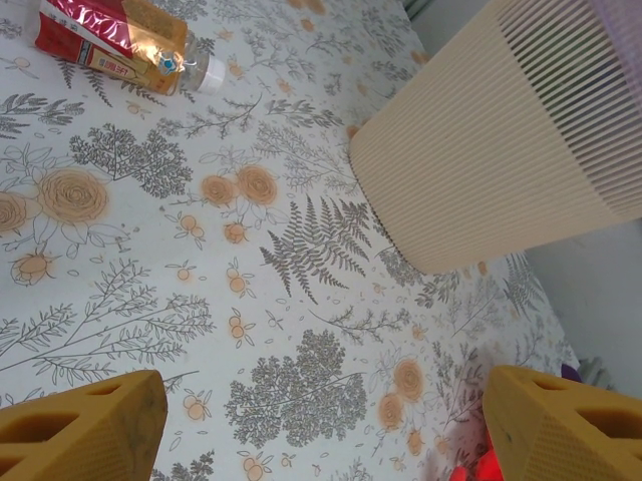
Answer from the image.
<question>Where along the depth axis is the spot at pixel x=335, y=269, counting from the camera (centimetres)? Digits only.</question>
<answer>38.1</answer>
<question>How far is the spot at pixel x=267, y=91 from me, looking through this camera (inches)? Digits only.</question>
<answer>16.3</answer>
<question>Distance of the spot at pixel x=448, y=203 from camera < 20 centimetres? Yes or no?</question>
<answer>No</answer>
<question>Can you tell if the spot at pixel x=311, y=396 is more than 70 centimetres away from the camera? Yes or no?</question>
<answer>No</answer>
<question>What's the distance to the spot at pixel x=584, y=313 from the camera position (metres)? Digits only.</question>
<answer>0.727</answer>
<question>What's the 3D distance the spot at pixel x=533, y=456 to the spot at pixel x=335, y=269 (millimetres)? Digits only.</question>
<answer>309</answer>
